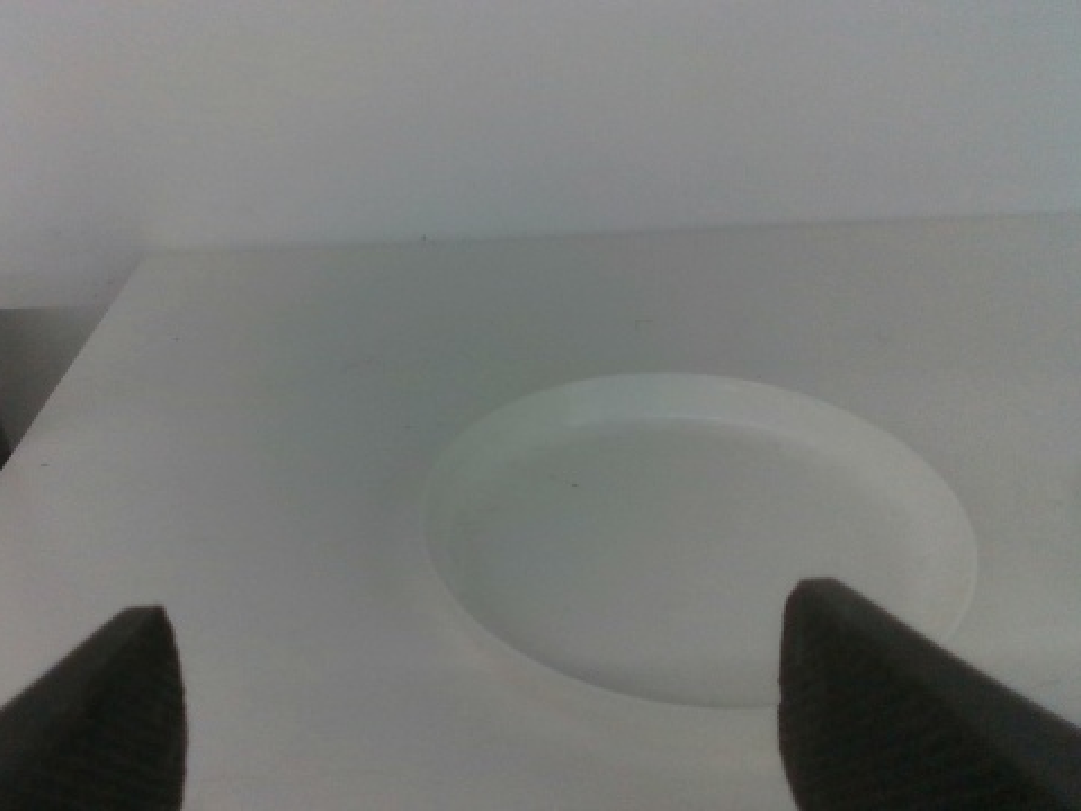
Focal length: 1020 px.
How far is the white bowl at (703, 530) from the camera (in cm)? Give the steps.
Real span ≈ 18.8 cm
Edge pixels: (429, 540), (976, 540)
Span in pixels = 976 − 429 = 547 px
Depth = focal length × real span / span in pixels = 1020 × 18.8 / 547 = 35.1 cm
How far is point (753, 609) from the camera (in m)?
0.341
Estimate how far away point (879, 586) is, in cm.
34.6
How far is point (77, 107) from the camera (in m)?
0.599
